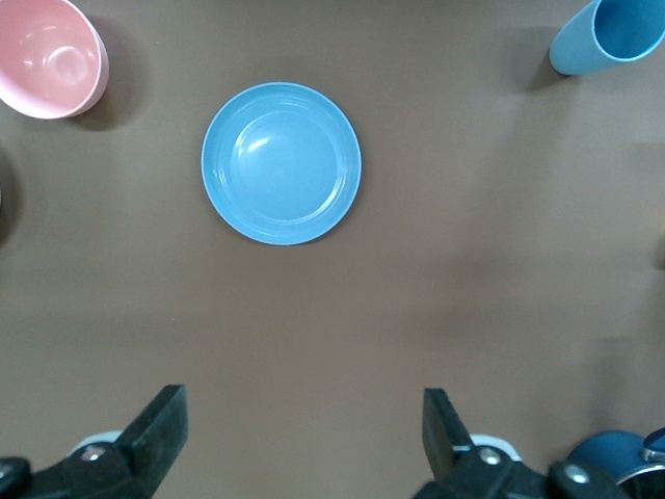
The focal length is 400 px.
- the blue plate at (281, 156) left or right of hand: left
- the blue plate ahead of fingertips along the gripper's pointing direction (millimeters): 371
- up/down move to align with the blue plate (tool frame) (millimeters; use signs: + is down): -139
